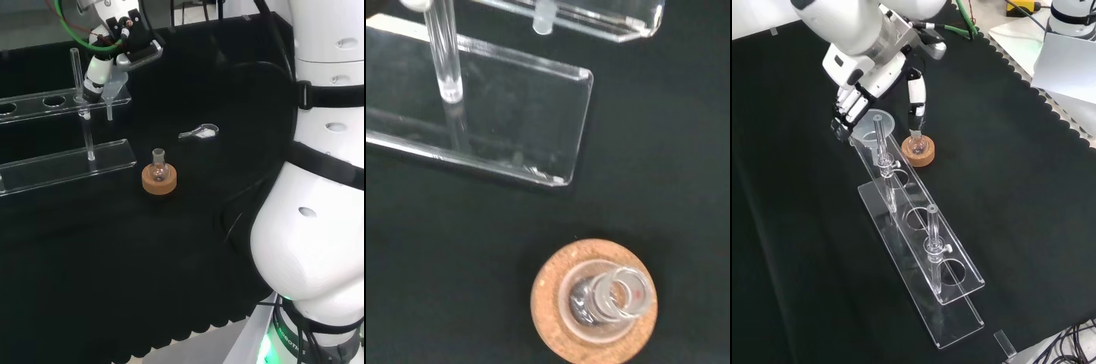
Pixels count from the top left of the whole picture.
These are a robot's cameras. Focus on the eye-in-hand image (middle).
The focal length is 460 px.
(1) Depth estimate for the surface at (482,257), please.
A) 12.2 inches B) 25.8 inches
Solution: A
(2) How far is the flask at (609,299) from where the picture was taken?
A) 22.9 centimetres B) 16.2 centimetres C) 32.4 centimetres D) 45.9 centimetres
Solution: A
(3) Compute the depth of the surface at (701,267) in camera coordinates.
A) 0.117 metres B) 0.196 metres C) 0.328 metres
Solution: C
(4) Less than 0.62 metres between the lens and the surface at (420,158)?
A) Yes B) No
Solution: A
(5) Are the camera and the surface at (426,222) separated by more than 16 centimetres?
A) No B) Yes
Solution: B
